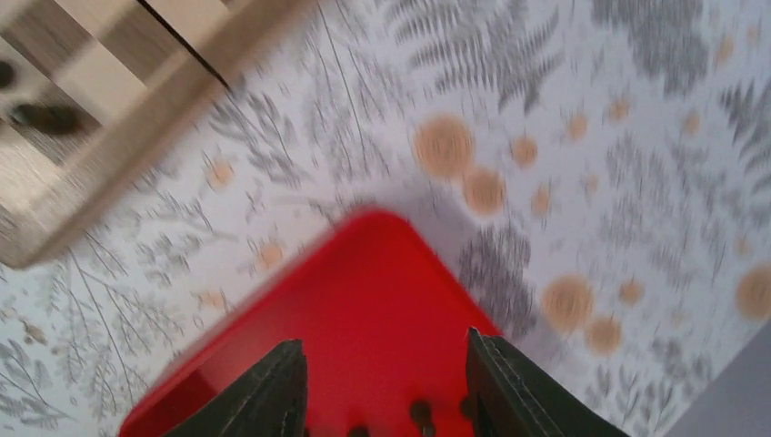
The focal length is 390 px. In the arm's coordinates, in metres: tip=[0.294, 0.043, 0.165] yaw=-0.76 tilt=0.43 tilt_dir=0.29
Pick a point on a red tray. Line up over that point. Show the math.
Red tray: pixel (378, 309)
Where the gripper would land: (342, 258)
Error right in the picture ≈ 0.022 m
Error up in the picture ≈ -0.035 m
Picture right, in the arm's axes = (cos(yaw), sin(yaw)) = (cos(-0.76), sin(-0.76)) = (0.725, -0.689)
Picture up, in the arm's axes = (-sin(yaw), cos(yaw)) = (0.689, 0.725)
Move = error right × picture right + error up × picture up = 0.022 × (0.725, -0.689) + (-0.035) × (0.689, 0.725) = (-0.008, -0.041) m
Target = tip + move = (0.294, 0.043) + (-0.008, -0.041) = (0.286, 0.002) m
Length of the move = √((-0.008)² + (-0.041)²) = 0.042 m
Already lined up (within 0.02 m)? 0.042 ≥ 0.02, so no
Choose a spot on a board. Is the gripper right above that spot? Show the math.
Board: pixel (103, 58)
Where the gripper would land: (342, 258)
Error right in the picture ≈ -0.120 m
Error up in the picture ≈ 0.111 m
Picture right, in the arm's axes = (cos(yaw), sin(yaw)) = (cos(-0.76), sin(-0.76)) = (0.725, -0.689)
Picture up, in the arm's axes = (-sin(yaw), cos(yaw)) = (0.689, 0.725)
Move = error right × picture right + error up × picture up = -0.120 × (0.725, -0.689) + 0.111 × (0.689, 0.725) = (-0.011, 0.163) m
Target = tip + move = (0.294, 0.043) + (-0.011, 0.163) = (0.283, 0.206) m
Length of the move = √((-0.011)² + 0.163²) = 0.163 m
Lined up (within 0.02 m)? 0.163 ≥ 0.02, so no
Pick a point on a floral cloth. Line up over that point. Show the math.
Floral cloth: pixel (550, 125)
Where the gripper would land: (342, 258)
Error right in the picture ≈ 0.144 m
Error up in the picture ≈ 0.087 m
Picture right, in the arm's axes = (cos(yaw), sin(yaw)) = (cos(-0.76), sin(-0.76)) = (0.725, -0.689)
Picture up, in the arm's axes = (-sin(yaw), cos(yaw)) = (0.689, 0.725)
Move = error right × picture right + error up × picture up = 0.144 × (0.725, -0.689) + 0.087 × (0.689, 0.725) = (0.164, -0.036) m
Target = tip + move = (0.294, 0.043) + (0.164, -0.036) = (0.458, 0.007) m
Length of the move = √(0.164² + (-0.036)²) = 0.168 m
Already lined up (within 0.02 m)? 0.168 ≥ 0.02, so no
